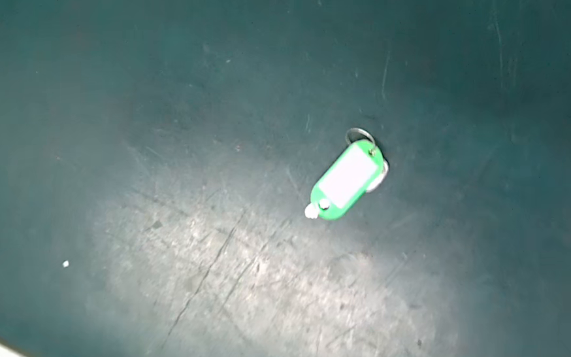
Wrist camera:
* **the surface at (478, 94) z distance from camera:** 23 cm
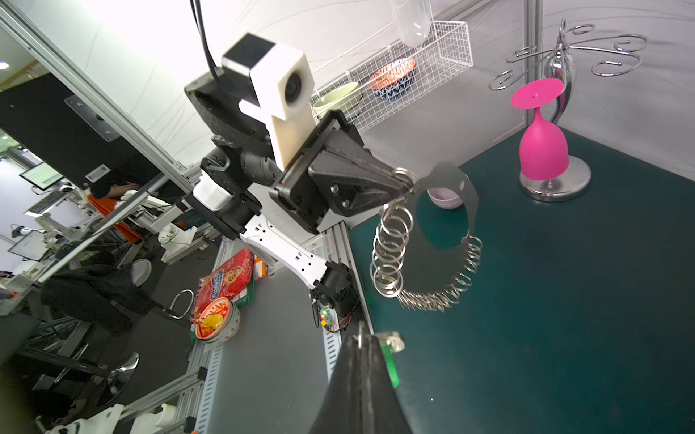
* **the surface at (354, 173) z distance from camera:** 19 cm
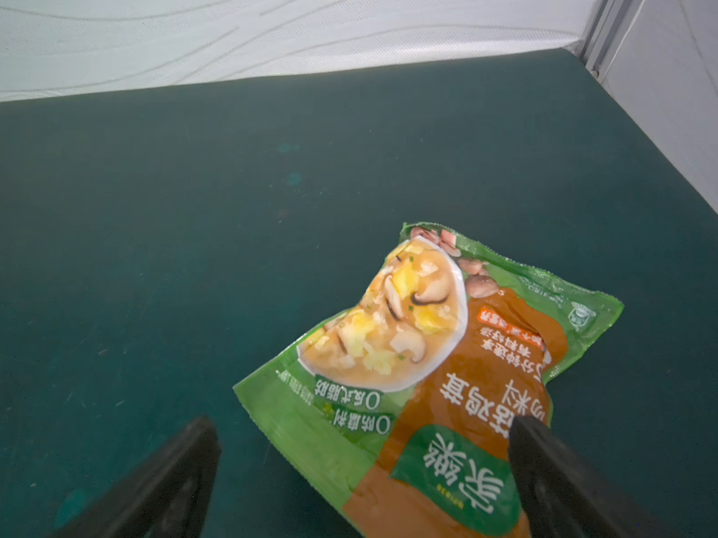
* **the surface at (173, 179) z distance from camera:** 27 cm
